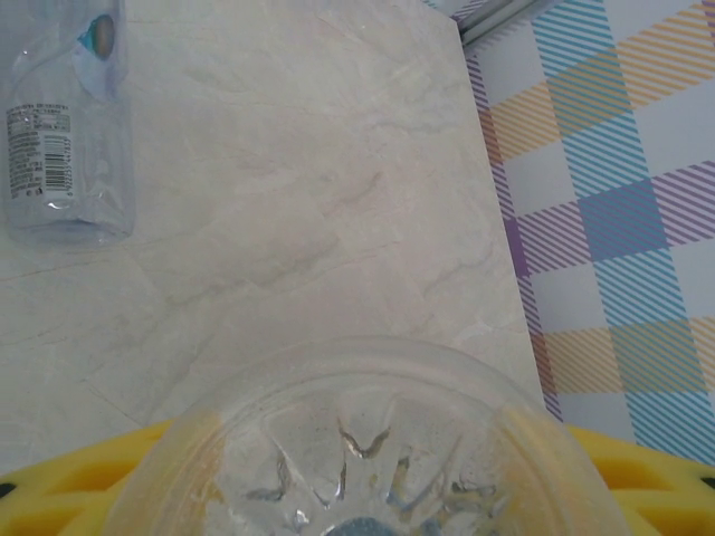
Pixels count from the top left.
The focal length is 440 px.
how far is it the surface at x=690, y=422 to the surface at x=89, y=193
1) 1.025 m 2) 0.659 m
2
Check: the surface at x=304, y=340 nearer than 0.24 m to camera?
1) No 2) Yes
1
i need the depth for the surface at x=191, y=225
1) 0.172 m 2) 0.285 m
2
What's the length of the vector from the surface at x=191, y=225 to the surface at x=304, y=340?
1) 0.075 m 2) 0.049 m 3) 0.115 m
3
